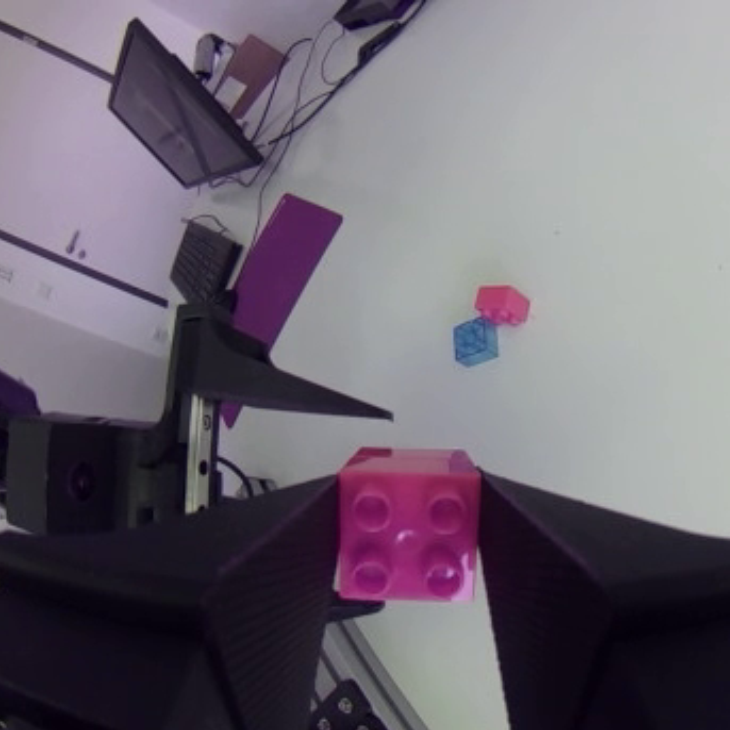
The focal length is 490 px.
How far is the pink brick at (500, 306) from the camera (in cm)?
39.2
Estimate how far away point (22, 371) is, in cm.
209.5
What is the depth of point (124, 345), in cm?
244.6
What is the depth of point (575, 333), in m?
0.349
